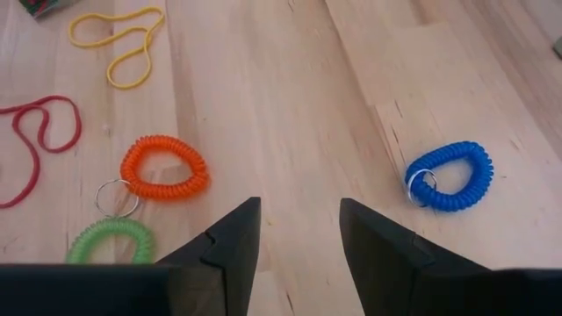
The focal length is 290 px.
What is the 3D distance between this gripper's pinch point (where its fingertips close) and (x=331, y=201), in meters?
0.076

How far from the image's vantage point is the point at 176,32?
239 mm

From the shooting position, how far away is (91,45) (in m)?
0.233

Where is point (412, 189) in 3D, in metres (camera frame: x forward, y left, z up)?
(0.177, -0.084, -0.018)

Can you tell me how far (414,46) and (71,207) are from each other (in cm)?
27.7

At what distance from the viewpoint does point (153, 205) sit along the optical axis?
0.599ft

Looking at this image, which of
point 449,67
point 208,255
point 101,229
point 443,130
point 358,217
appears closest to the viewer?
point 208,255

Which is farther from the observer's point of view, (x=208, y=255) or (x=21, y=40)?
(x=21, y=40)

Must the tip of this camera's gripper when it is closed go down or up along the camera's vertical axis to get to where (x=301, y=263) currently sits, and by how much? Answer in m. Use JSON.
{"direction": "down", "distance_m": 0.043}

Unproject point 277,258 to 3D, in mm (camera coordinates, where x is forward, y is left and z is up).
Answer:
(169, 0, -59)

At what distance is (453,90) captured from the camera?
8.32 inches

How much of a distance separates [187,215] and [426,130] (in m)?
0.172

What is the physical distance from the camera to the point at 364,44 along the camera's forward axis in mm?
230

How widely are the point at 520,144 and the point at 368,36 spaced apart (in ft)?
0.445

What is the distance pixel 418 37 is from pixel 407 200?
0.140 m

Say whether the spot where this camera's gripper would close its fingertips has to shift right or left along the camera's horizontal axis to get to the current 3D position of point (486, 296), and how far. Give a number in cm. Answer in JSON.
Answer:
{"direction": "right", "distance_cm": 2.0}

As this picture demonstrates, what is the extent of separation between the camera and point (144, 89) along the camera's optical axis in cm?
21.7

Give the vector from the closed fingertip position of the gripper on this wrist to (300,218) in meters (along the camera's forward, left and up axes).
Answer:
(0.069, -0.003, -0.018)

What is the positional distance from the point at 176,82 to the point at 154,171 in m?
0.074

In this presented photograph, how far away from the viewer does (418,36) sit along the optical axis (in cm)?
23.2

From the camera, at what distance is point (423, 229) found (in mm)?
174

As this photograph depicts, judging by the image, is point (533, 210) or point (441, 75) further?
point (441, 75)

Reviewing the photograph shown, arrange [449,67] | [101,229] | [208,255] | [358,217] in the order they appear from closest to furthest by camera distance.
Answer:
[208,255], [358,217], [101,229], [449,67]

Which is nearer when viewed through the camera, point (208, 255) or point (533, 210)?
point (208, 255)

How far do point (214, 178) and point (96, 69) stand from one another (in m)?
0.138

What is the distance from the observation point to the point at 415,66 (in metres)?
0.221

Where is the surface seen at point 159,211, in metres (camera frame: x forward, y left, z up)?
(0.181, 0.076, -0.033)
